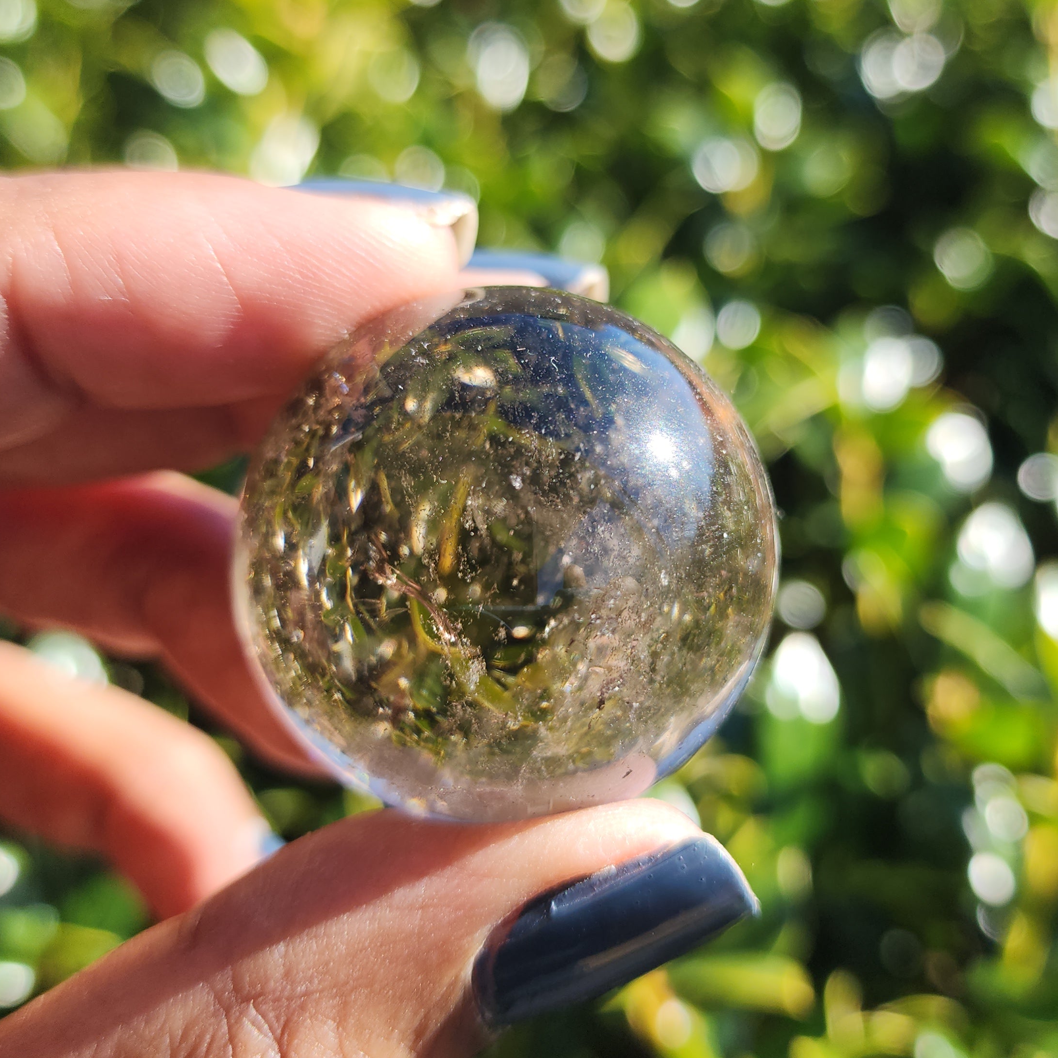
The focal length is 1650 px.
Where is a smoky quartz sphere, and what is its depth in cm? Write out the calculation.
Position in the image: (508, 556)
Edges: (257, 655), (754, 456)
Span in the image = √((754 - 257)² + (655 - 456)²) = 535 px
True span ≈ 3.5 cm
Distance = focal length × true span / span in the image = 1650 × 3.5 / 535 = 10.8 cm
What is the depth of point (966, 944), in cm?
14.3
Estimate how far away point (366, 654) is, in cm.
10.7
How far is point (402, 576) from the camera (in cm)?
10.5
